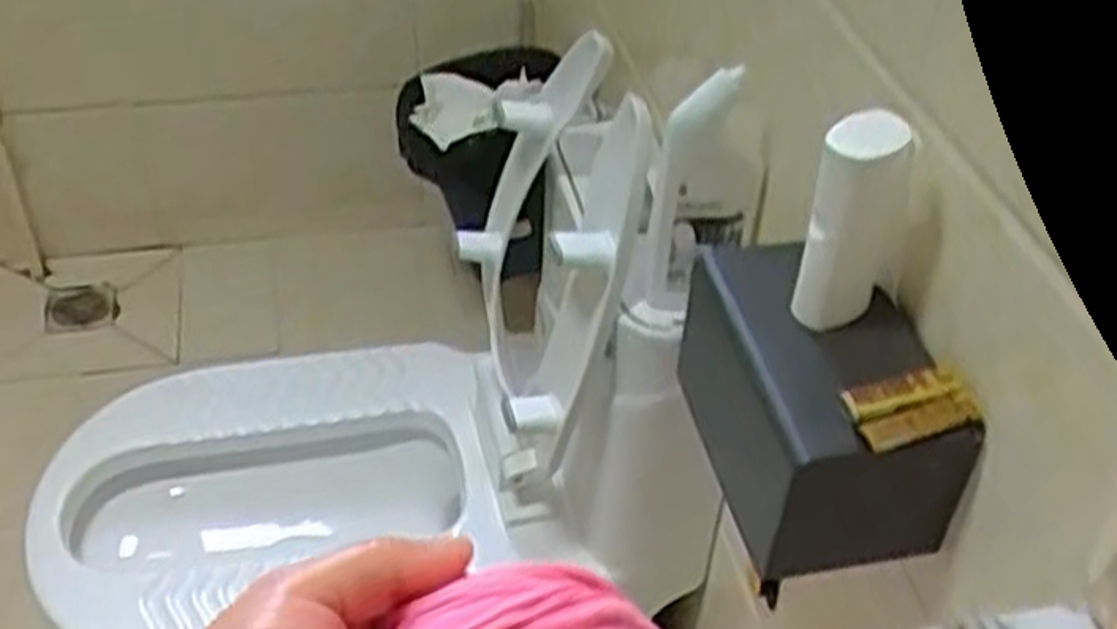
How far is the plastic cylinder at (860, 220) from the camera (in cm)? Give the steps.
Opposite edges: (879, 109), (835, 328)
True span ≈ 13.7 cm
Span in pixels = √((879 - 835)² + (328 - 109)²) = 223 px
Focal length ≈ 1170 px
Depth = focal length · true span / span in pixels = 1170 · 13.7 / 223 = 71.9 cm
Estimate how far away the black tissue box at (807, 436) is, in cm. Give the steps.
Opposite edges: (801, 244), (801, 575)
True span ≈ 22.0 cm
Span in pixels = 575 - 244 = 331 px
Depth = focal length · true span / span in pixels = 1170 · 22.0 / 331 = 77.8 cm
